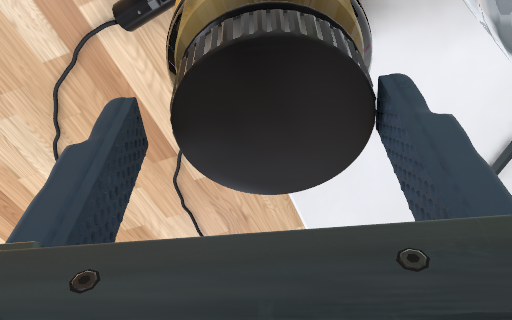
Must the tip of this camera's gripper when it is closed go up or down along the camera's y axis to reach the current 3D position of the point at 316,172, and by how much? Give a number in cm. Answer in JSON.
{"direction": "down", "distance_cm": 2.1}

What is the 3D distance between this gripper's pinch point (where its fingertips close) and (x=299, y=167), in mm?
24

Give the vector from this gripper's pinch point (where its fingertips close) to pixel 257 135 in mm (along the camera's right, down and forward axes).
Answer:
(0, 9, -9)

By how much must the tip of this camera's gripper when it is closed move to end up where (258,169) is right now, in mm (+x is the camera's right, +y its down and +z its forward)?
(0, 20, 2)

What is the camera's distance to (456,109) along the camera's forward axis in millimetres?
307

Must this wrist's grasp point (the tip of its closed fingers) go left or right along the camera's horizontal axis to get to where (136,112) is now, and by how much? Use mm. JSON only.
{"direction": "left", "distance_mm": 41}

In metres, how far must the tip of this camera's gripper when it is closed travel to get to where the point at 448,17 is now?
0.160

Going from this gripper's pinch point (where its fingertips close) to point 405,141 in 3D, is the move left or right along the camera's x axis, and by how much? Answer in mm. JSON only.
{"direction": "right", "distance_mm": 40}

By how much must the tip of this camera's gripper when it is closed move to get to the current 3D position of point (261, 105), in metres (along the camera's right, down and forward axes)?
(0.001, 0.000, -0.017)

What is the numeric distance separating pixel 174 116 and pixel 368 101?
6.1 centimetres

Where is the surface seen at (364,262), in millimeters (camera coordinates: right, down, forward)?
(16, 15, 71)

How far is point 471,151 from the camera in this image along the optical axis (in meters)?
0.114

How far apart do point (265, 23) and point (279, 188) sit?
0.062m

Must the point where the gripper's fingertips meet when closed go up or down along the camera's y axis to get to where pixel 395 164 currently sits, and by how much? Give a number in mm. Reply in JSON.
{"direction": "down", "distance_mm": 18}

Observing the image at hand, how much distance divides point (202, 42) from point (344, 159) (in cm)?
6.2

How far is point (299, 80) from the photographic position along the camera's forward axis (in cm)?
14.0

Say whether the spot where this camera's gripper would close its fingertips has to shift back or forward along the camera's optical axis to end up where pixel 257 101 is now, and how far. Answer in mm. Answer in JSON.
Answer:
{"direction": "back", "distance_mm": 18}

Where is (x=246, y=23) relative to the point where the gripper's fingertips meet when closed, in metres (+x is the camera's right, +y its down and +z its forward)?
(-0.004, -0.023, -0.027)

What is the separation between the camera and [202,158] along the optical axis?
161 millimetres

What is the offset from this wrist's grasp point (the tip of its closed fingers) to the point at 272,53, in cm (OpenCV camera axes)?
(0.4, -1.4, -2.9)
